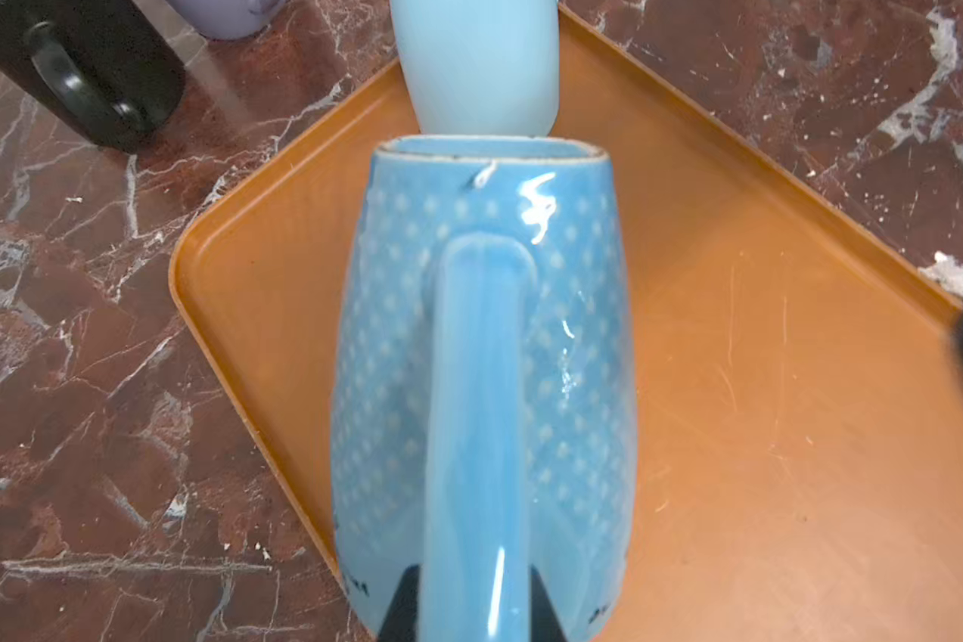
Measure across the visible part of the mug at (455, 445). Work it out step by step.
True size ≈ 6.7 cm
Edge pixels: (330, 443), (635, 450)
Apparent size = sqrt((635 - 330)^2 + (450 - 443)^2) = 305 px
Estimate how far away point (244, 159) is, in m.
0.315
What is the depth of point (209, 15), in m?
0.329
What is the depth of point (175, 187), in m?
0.315
